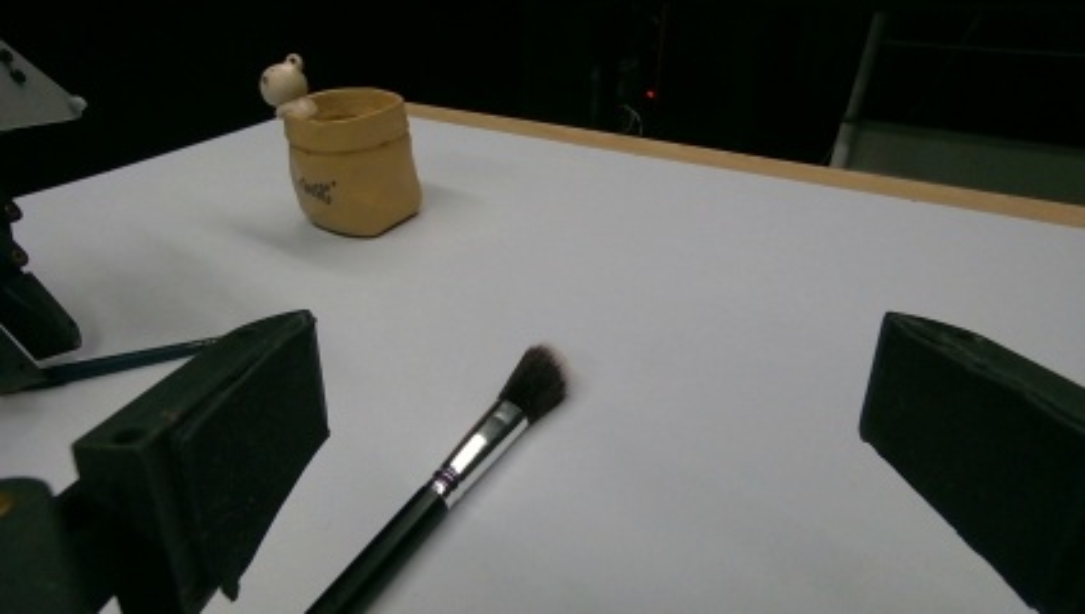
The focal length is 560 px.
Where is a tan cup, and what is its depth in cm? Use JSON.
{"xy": [351, 159], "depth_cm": 33.1}
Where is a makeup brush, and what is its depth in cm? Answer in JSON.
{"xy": [533, 392], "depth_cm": 21.6}
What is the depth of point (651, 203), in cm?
38.2
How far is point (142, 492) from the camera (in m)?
0.052
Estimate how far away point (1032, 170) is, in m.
1.311
